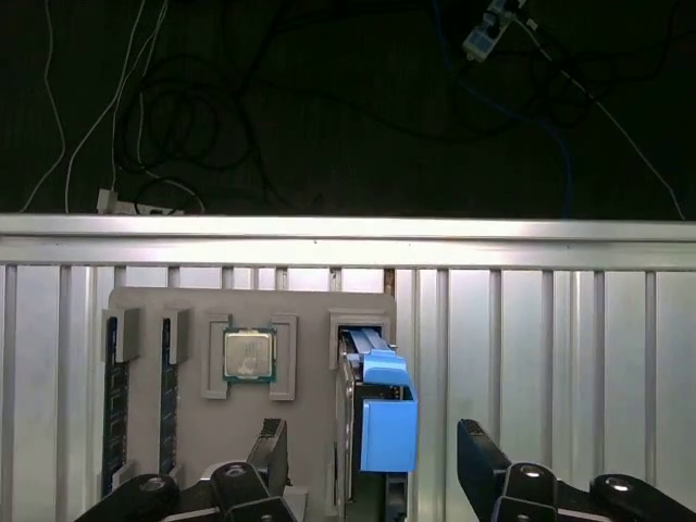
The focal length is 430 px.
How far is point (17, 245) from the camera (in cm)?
31.4
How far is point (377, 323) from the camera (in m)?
0.275
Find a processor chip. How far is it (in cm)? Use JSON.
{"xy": [248, 355], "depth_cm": 29.5}
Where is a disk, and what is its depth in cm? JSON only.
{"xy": [375, 418], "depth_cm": 15.8}
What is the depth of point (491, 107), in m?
1.168
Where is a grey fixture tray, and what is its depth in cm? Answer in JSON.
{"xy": [310, 327], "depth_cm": 30.9}
